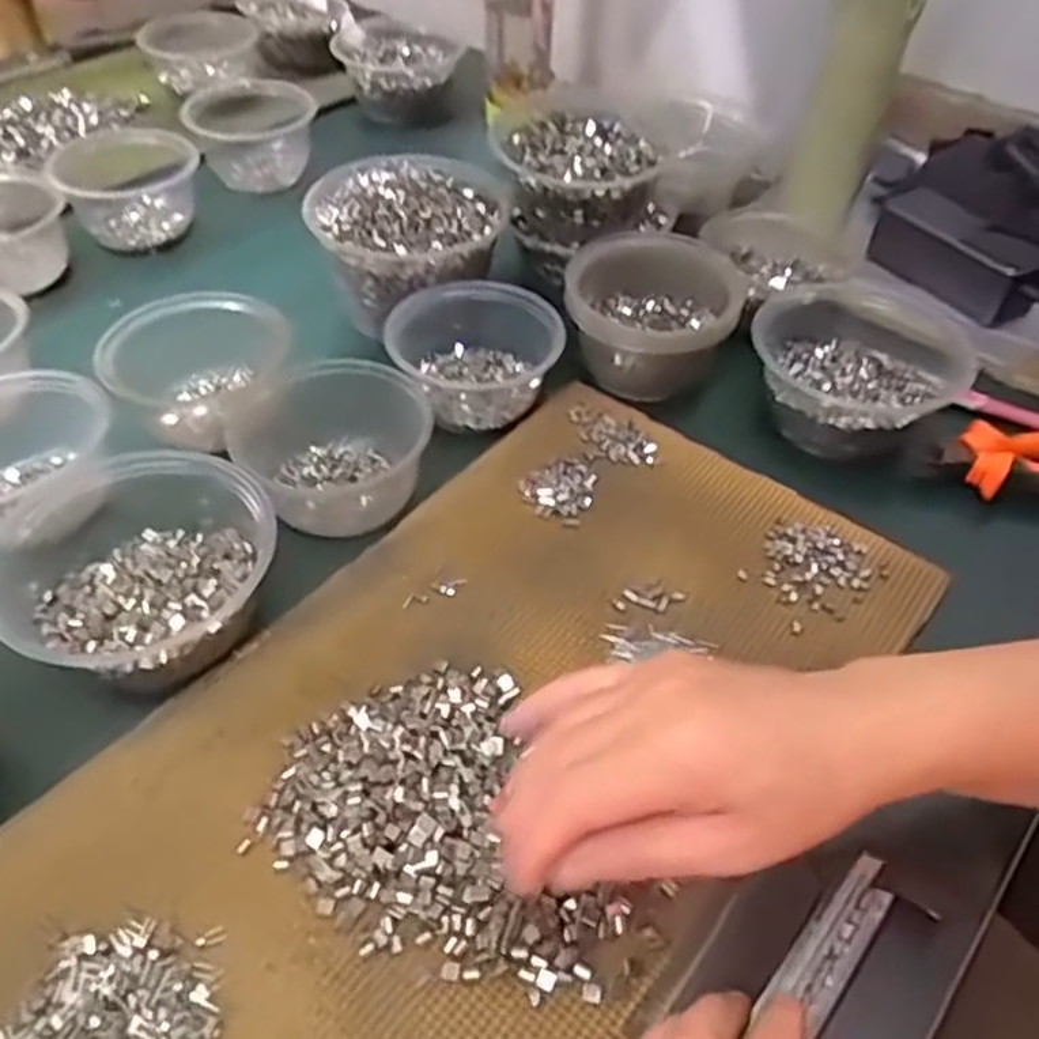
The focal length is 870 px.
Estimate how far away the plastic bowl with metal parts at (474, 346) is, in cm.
57.9
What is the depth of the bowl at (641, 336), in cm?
59.5
